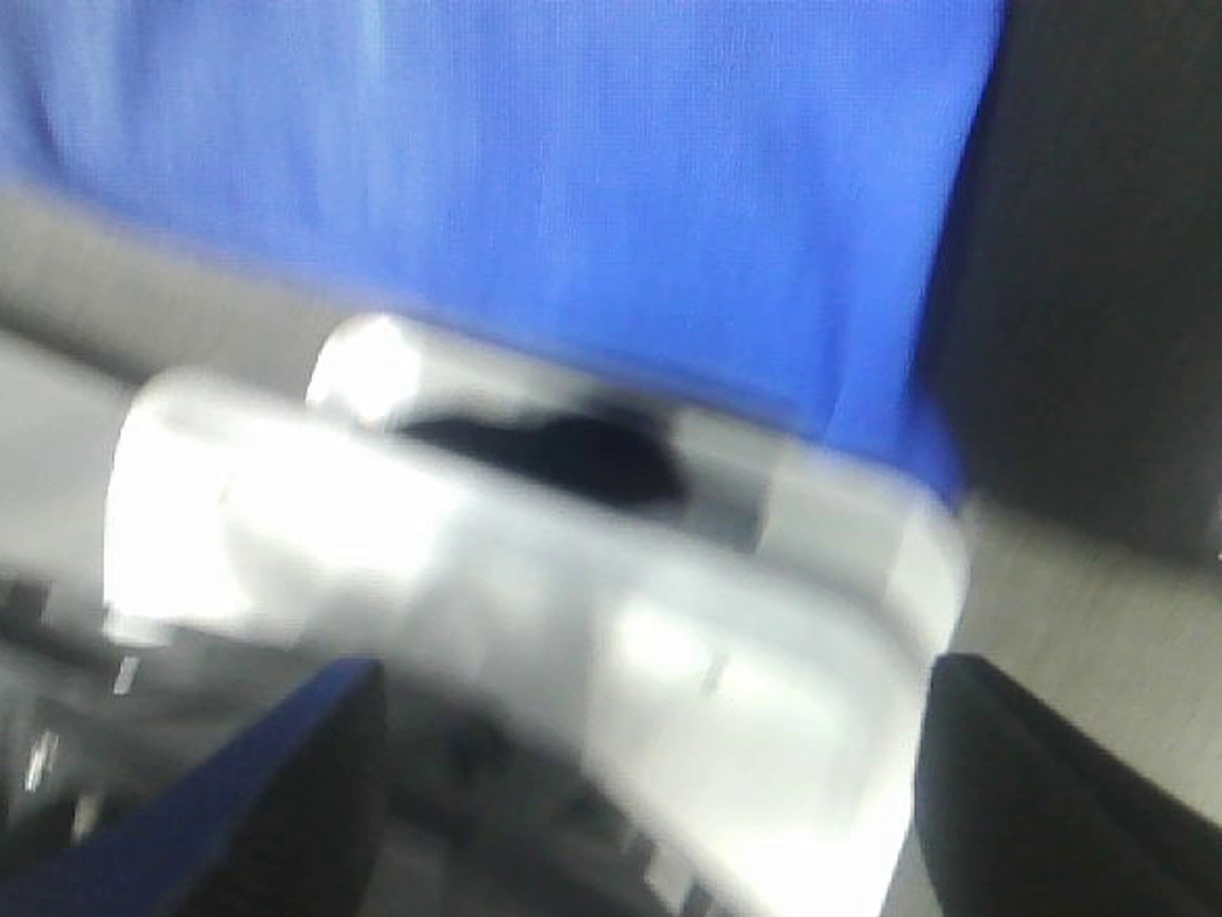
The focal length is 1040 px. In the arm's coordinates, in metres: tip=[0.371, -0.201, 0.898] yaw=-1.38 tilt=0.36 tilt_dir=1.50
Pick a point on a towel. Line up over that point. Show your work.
Towel: at (570, 188)
Going straight down, the gripper lands at: (847, 436)
Error right in the image ≈ -0.073 m
Error up in the image ≈ 0.058 m
Image right, in the arm's axes = (cos(yaw), sin(yaw)) = (cos(-1.38), sin(-1.38)) = (0.190, -0.982)
Image up, in the arm's axes = (-sin(yaw), cos(yaw)) = (0.982, 0.190)
Move = error right × image right + error up × image up = -0.073 × (0.190, -0.982) + 0.058 × (0.982, 0.190) = (0.043, 0.083) m
New position = tip + move = (0.371, -0.201) + (0.043, 0.083) = (0.414, -0.118) m
Distance to move = √(0.043² + 0.083²) = 0.093 m
Lined up before the move (within 0.02 m)? 0.093 ≥ 0.02, so no
